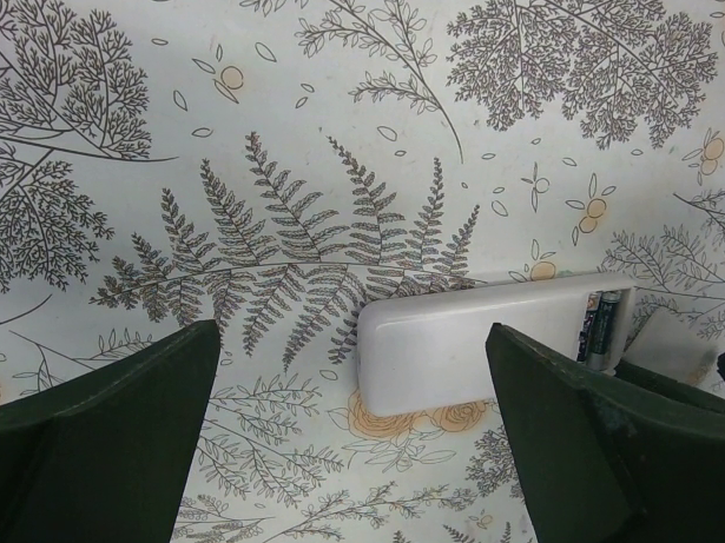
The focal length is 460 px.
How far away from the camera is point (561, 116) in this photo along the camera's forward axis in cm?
18.9

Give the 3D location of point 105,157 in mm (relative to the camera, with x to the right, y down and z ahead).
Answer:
(-89, -40, 159)

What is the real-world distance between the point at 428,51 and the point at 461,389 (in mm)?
141

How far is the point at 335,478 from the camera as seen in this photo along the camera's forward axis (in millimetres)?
238

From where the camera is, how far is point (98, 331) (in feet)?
0.594

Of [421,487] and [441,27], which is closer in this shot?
[441,27]

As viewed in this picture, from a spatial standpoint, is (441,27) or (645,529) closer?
(645,529)

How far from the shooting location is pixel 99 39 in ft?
0.478

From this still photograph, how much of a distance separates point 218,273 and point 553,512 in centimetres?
13.9

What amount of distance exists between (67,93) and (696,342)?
318mm

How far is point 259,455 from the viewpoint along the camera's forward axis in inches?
8.71

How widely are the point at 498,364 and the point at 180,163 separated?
128mm

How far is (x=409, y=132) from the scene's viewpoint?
0.585 ft

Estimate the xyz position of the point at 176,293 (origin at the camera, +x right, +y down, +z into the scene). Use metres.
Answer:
(-0.074, 0.009, 0.182)

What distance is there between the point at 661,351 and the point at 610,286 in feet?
0.254

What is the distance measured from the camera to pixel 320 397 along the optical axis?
0.216 meters

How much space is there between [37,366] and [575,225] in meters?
0.237

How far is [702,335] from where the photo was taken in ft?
0.839

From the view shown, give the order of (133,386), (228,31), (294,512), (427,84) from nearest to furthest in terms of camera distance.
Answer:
(133,386), (228,31), (427,84), (294,512)

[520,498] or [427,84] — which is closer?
[427,84]

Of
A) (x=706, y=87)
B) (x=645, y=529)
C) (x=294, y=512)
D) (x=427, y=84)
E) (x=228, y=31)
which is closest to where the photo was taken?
(x=645, y=529)

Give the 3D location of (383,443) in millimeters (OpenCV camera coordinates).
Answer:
(11, 88, 235)

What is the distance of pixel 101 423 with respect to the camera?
83 mm
